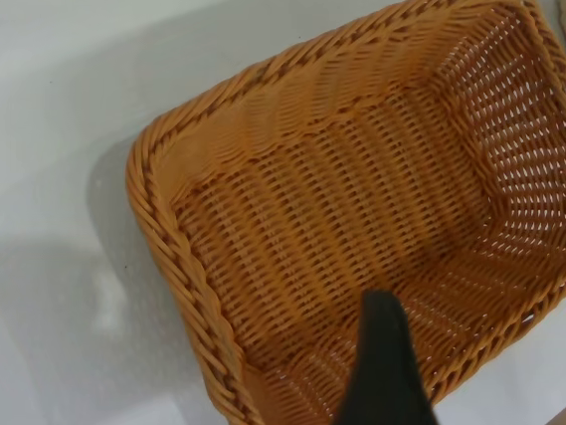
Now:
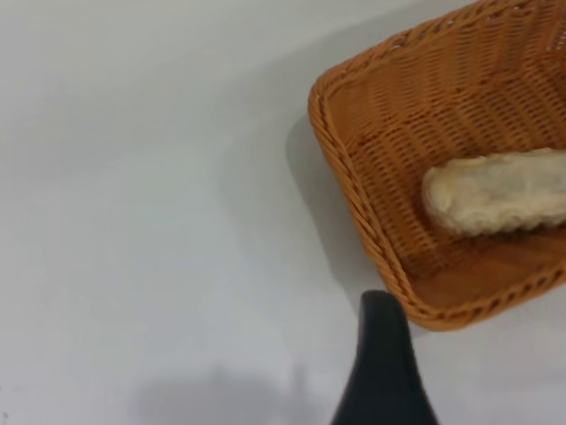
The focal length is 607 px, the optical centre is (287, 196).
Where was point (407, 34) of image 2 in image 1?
[267, 66]
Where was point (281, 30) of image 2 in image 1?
[75, 17]
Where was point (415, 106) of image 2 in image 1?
[265, 143]
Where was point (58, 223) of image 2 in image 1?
out of view
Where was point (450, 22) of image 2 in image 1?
[320, 49]
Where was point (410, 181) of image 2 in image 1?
[258, 242]
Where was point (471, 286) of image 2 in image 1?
[338, 398]
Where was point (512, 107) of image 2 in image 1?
[374, 142]
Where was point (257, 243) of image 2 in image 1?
[45, 343]
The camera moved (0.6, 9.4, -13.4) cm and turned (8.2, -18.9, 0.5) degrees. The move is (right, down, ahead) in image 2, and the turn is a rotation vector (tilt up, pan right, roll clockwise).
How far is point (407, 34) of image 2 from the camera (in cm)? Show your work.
In image 1: (267, 66)
Lens distortion: small
With the camera's turn undone = (267, 66) rotated by (-8.2, 18.9, -0.5) degrees = (471, 151)
Disparity in y = 151 − 34 = 117 px
Pixels from centre = 151 − 196 = -45 px
Depth = (focal length × move down − pixels from centre × move ahead) ÷ disparity = (607 × 9.4 − (-45) × (-13.4)) ÷ 117 = (5705.8 − 603) ÷ 117 = 5102.8 ÷ 117 = 43.6 cm
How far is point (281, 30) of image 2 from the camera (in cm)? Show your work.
In image 1: (75, 17)
Lens distortion: small
With the camera's turn undone = (75, 17) rotated by (-8.2, 18.9, -0.5) degrees = (286, 117)
Disparity in y = 117 − 30 = 87 px
Pixels from centre = 117 − 196 = -79 px
Depth = (focal length × move down − pixels from centre × move ahead) ÷ disparity = (607 × 9.4 − (-79) × (-13.4)) ÷ 87 = (5705.8 − 1058.6) ÷ 87 = 4647.2 ÷ 87 = 53.4 cm
